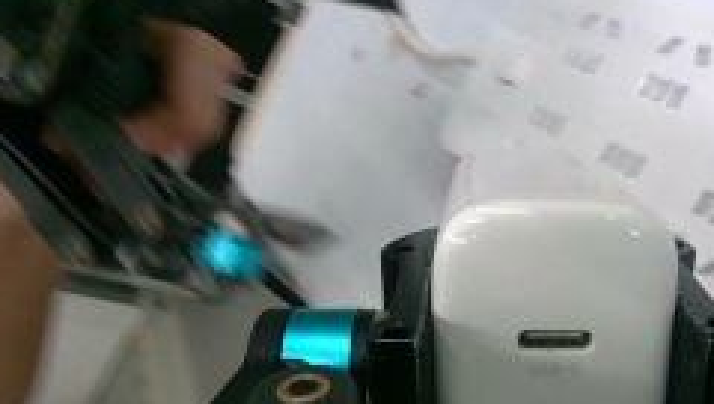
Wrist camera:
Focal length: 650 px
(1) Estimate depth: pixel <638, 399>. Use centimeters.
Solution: About 8.0 centimeters.
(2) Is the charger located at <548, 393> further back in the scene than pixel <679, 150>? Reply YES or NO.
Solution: NO
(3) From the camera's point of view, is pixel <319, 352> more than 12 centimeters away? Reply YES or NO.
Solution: NO
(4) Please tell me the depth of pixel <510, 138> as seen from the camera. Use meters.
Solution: The camera is 0.248 meters from pixel <510, 138>.
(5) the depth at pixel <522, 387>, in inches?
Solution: Maybe 3.3 inches.
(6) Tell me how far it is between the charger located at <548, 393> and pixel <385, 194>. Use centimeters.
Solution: It's about 28.4 centimeters.
